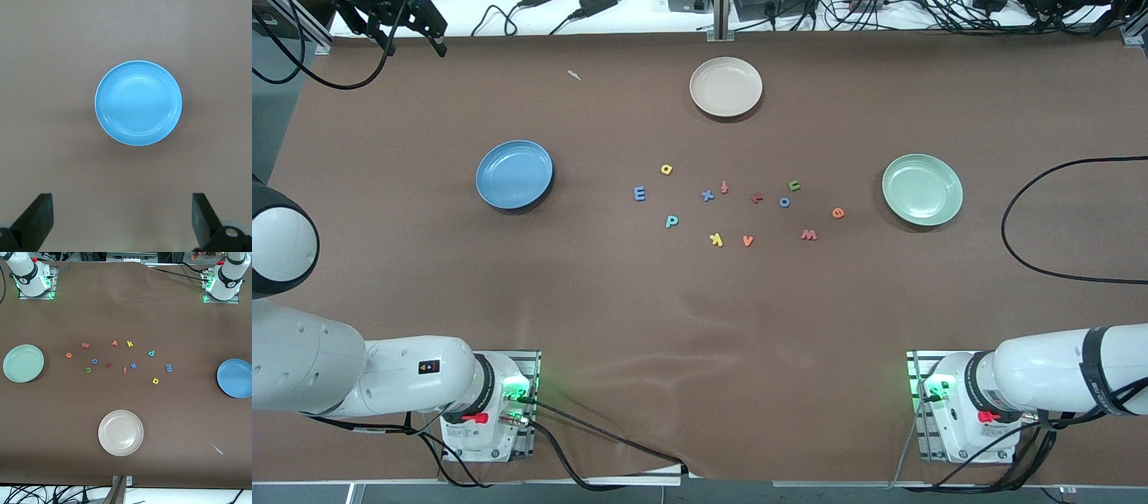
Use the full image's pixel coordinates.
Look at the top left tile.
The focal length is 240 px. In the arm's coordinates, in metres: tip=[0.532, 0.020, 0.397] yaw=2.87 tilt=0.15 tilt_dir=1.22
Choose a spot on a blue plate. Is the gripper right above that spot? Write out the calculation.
Blue plate: pixel (137, 103)
Where the gripper would land: (135, 94)
Offset right in the picture ~ 0.004 m
Offset up in the picture ~ -0.022 m
Picture right, in the arm's axes = (cos(yaw), sin(yaw)) = (cos(2.87), sin(2.87)) = (-0.963, 0.268)
Picture up, in the arm's axes = (-sin(yaw), cos(yaw)) = (-0.268, -0.963)
Move = offset right * picture right + offset up * picture up = 0.004 * (-0.963, 0.268) + (-0.022) * (-0.268, -0.963) = (0.002, 0.022) m
New position = tip + move = (0.532, 0.020) + (0.002, 0.022) = (0.534, 0.042) m
Distance to move = sqrt(0.002**2 + 0.022**2) = 0.022 m
Lined up (within 0.02 m)? 0.022 >= 0.02, so no
